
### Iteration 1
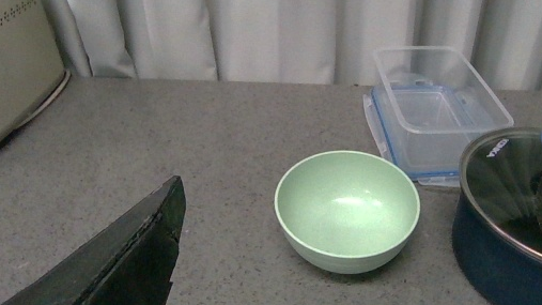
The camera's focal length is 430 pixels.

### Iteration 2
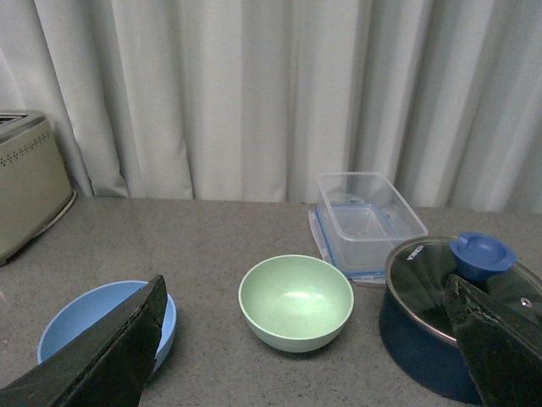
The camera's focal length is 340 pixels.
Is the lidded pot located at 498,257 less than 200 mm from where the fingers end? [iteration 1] no
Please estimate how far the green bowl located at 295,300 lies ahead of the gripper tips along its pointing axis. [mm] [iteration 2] 252
